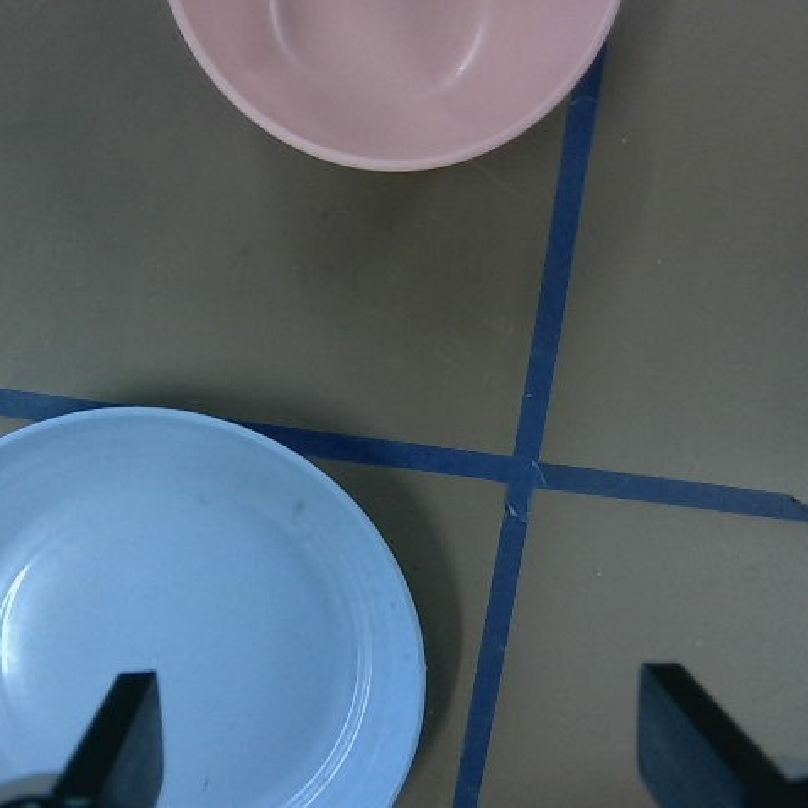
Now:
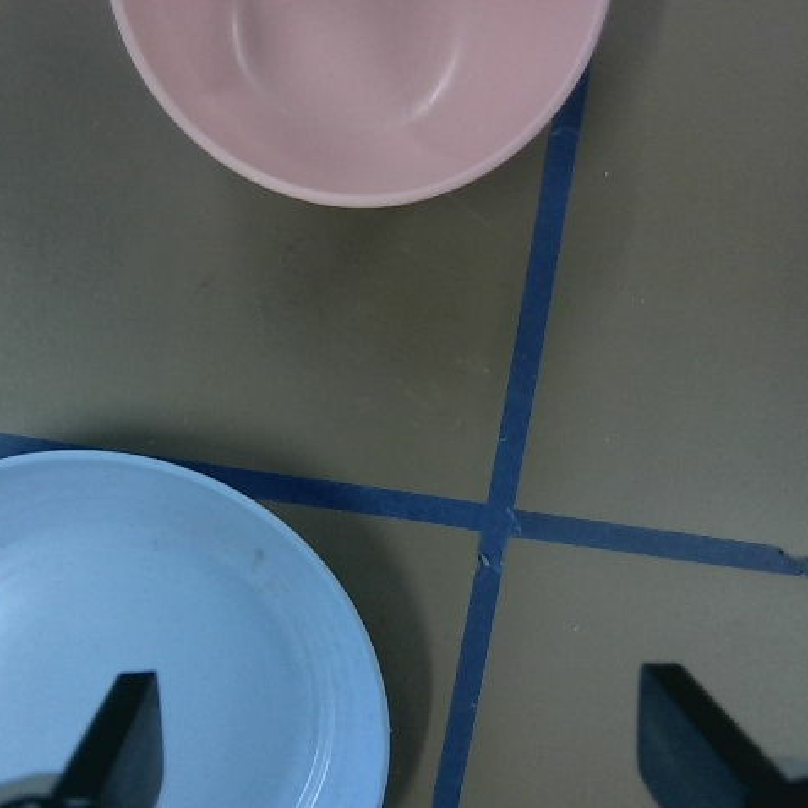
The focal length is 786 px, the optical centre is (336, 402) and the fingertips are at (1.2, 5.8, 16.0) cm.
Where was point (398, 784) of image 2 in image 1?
[432, 721]
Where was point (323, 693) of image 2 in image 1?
[361, 637]
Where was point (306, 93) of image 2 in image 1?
[339, 68]
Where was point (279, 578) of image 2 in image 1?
[319, 528]
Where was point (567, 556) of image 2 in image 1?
[590, 506]
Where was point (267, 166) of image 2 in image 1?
[306, 132]
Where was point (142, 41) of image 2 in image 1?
[190, 15]
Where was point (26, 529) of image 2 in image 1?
[78, 485]
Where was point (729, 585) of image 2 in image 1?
[744, 532]
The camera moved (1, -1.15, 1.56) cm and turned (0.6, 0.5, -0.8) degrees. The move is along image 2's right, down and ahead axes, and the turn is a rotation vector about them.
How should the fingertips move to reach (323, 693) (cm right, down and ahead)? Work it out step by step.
Match in image 1: (361, 637)
Lens distortion: small
Corrected for the turn = (361, 637) rotated by (-0.6, -0.5, 0.8) degrees = (351, 646)
Parallax in y = 646 - 693 = -47 px
Pixels from centre = 646 - 402 = 244 px
Depth = (focal length * move down - pixels from centre * move ahead) / parallax = (786 * (-1.15) - 244 * 1.56) / (-47) = (-903.9 - 380.64) / (-47) = -1284.54 / (-47) = 27.3 cm
Right of the camera = (x - centre x) * depth / focal length = (323 - 336) * 27.3 / 786 = -0.5 cm
Down from the camera = (y - centre y) * depth / focal length = (693 - 402) * 27.3 / 786 = 10.1 cm
Offset = (right, down, depth) - fingertips = (-0.5, 10.1, 27.3) - (1.2, 5.8, 16.0) = (-1.7, 4.3, 11.3) cm
Between the fingers? no
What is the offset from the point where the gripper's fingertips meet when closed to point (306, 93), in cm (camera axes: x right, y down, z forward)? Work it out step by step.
Match in image 1: (339, 68)
Lens distortion: small
Corrected for the turn = (339, 68) rotated by (-0.6, -0.5, 0.8) degrees = (337, 78)
Parallax in x = 337 - 306 = 31 px
Pixels from centre = 337 - 336 = 1 px
Depth = (focal length * move right - pixels from centre * move ahead) / parallax = (786 * 1 - 1 * 1.56) / 31 = (786 - 1.56) / 31 = 784.44 / 31 = 25.3 cm
Right of the camera = (x - centre x) * depth / focal length = (306 - 336) * 25.3 / 786 = -1.0 cm
Down from the camera = (y - centre y) * depth / focal length = (93 - 402) * 25.3 / 786 = -9.9 cm
Offset = (right, down, depth) - fingertips = (-1.0, -9.9, 25.3) - (1.2, 5.8, 16.0) = (-2.2, -15.7, 9.3) cm
Between the fingers? no
